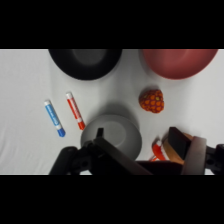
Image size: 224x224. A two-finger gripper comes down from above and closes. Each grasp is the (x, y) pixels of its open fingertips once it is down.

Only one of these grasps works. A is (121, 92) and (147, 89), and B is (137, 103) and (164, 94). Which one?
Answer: B

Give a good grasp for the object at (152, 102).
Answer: [[142, 113], [160, 85]]

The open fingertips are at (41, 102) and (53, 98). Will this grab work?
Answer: No

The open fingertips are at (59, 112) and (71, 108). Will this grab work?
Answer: No

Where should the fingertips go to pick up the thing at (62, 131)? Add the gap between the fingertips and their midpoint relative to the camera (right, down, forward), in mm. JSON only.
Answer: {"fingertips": [[50, 120], [61, 117]], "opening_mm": 39, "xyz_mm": [-178, 17, 383]}

